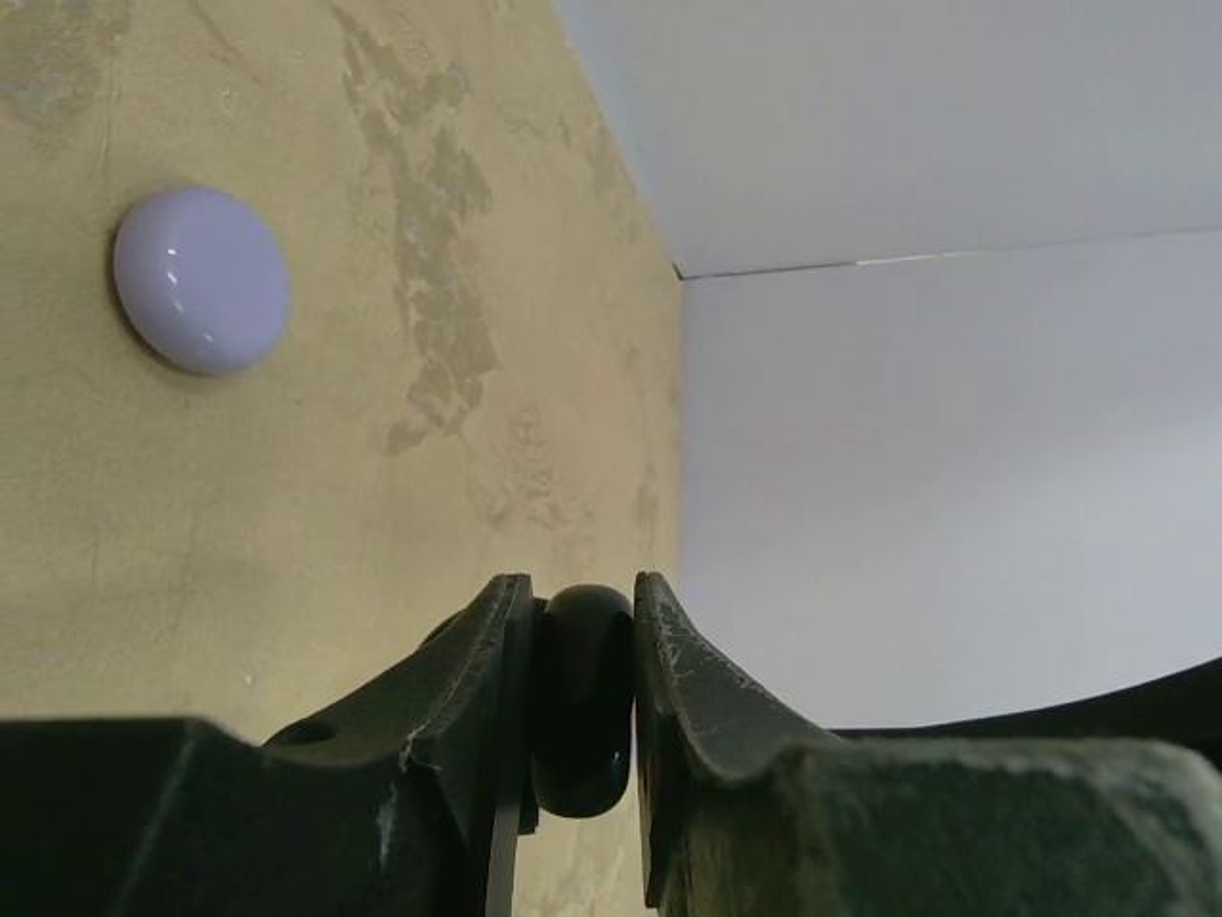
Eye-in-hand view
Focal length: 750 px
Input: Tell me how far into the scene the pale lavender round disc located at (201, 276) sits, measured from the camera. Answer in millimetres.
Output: 189mm or so.
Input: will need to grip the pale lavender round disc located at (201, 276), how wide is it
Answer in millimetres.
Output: Looks like 45mm.
